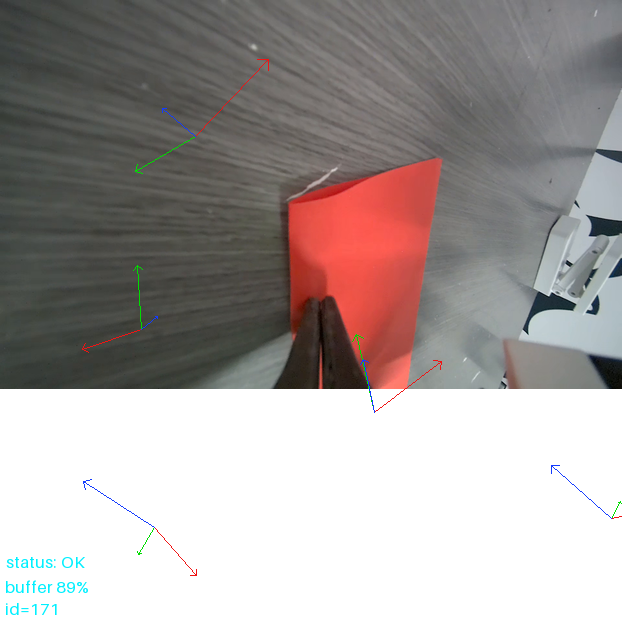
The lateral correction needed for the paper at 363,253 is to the right.
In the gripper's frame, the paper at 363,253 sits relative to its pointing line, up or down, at 1.4 centimeters up.
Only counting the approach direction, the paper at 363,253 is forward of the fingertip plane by 1.8 centimeters.
